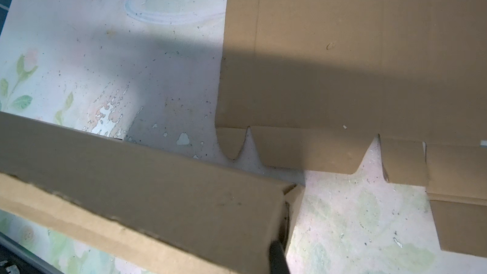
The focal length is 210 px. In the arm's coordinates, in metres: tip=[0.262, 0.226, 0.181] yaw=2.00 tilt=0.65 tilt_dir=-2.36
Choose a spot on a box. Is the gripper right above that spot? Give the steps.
Box: at (394, 41)
Going straight down, the gripper lands at: (299, 196)
Error right in the image ~ 0.119 m
Error up in the image ~ 0.174 m
Image right, in the arm's axes = (cos(yaw), sin(yaw)) = (cos(2.00), sin(2.00)) = (-0.416, 0.909)
Image up, in the arm's axes = (-sin(yaw), cos(yaw)) = (-0.909, -0.416)
Move = error right * image right + error up * image up = 0.119 * (-0.416, 0.909) + 0.174 * (-0.909, -0.416) = (-0.208, 0.036) m
New position = tip + move = (0.262, 0.226) + (-0.208, 0.036) = (0.054, 0.262) m
Length of the move = sqrt((-0.208)**2 + 0.036**2) = 0.211 m
Lined up (within 0.02 m)? 0.211 >= 0.02, so no
